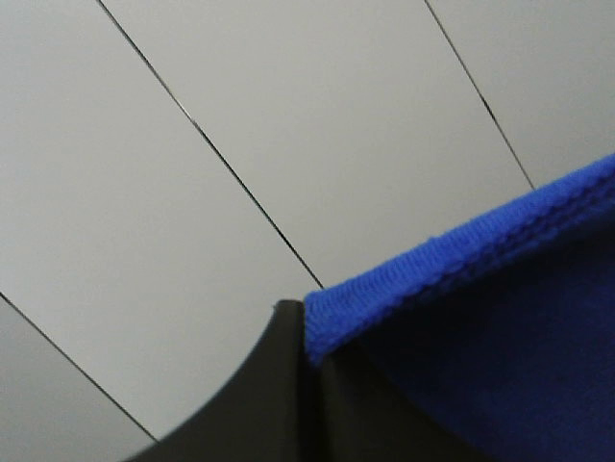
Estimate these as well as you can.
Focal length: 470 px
### Which is at a greater distance from the camera, the spot at pixel (122, 76) or the spot at pixel (386, 245)? Reply in plain English.
Farther: the spot at pixel (386, 245)

### which one is more distant the spot at pixel (275, 418) or the spot at pixel (190, 119)
Reply in plain English.
the spot at pixel (190, 119)

### Is the spot at pixel (511, 18) less than 100 centimetres from the camera? True or false?
True

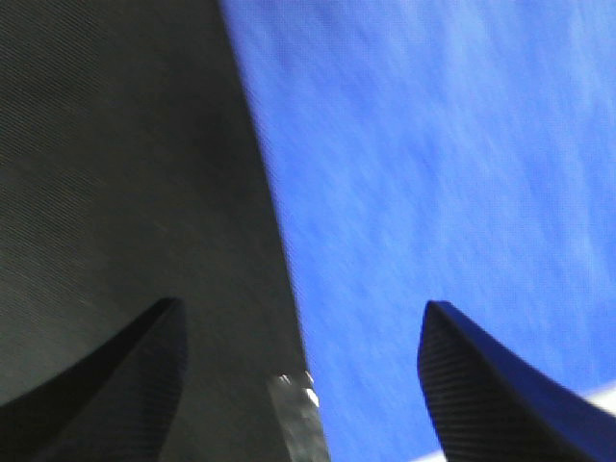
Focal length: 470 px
### Which is at a greater distance from the camera, the shiny scrap seen at (294, 415) or the spot at pixel (56, 142)? Reply in plain English.
Farther: the shiny scrap seen at (294, 415)

### which one is more distant the spot at pixel (16, 351) or the spot at pixel (43, 58)
Reply in plain English.
the spot at pixel (16, 351)

### Is the spot at pixel (594, 94) less than 50 centimetres from the camera? True or false?
True

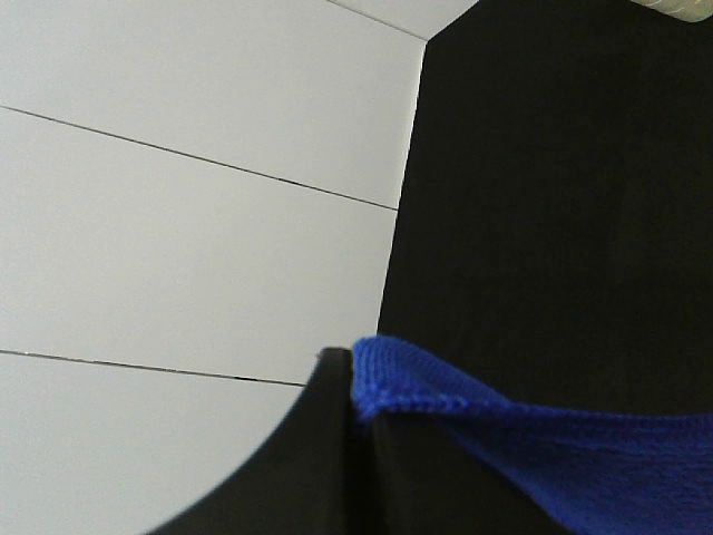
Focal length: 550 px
### Which is at a greater distance from the camera, the spot at pixel (192, 484) or the spot at pixel (281, 437)? Reply in plain English.
Farther: the spot at pixel (192, 484)

### which one is more distant the spot at pixel (431, 464) or the pale tiled floor seen at (168, 167)
Reply in plain English.
the pale tiled floor seen at (168, 167)

### Is the spot at pixel (211, 292) less than 40 centimetres from the camera? True or false?
False

